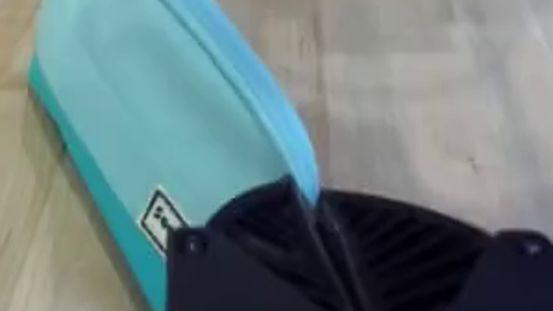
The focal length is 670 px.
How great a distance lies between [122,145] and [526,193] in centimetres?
22.2

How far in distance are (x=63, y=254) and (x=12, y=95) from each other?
0.410 ft

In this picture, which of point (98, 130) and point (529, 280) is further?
point (98, 130)

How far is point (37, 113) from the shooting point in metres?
0.36

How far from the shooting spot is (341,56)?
0.45 meters

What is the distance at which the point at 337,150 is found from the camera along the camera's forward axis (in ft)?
1.24

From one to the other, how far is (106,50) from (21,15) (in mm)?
197

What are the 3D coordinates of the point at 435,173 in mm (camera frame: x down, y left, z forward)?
(9, -82, 375)

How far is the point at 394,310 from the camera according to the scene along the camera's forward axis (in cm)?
13.4

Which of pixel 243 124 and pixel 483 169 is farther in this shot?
pixel 483 169

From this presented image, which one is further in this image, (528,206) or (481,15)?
(481,15)

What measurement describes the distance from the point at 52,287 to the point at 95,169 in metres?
0.05

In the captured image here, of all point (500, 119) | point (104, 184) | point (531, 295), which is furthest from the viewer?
point (500, 119)

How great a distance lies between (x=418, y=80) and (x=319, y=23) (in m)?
0.08

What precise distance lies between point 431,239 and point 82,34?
18.9cm

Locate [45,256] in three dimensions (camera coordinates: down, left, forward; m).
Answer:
(0.044, 0.101, 0.283)

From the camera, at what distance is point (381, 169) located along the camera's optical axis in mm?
370

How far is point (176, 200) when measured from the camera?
0.23 metres

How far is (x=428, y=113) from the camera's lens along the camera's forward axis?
417 mm

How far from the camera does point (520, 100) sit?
44.4 centimetres

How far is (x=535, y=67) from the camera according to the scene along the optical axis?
479 mm

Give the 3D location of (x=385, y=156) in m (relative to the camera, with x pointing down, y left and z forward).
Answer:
(0.001, -0.057, 0.379)

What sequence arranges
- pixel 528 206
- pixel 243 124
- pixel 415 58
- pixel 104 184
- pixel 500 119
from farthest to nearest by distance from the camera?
pixel 415 58, pixel 500 119, pixel 528 206, pixel 104 184, pixel 243 124
